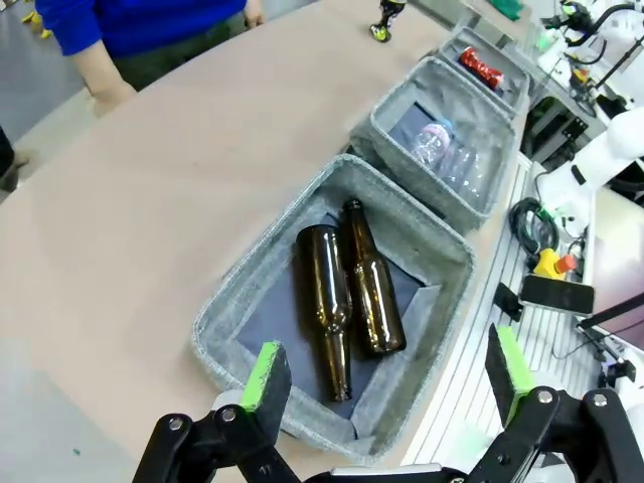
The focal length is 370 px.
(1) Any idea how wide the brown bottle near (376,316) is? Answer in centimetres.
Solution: 4.4 cm.
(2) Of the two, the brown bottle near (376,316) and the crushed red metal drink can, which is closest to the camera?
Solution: The brown bottle.
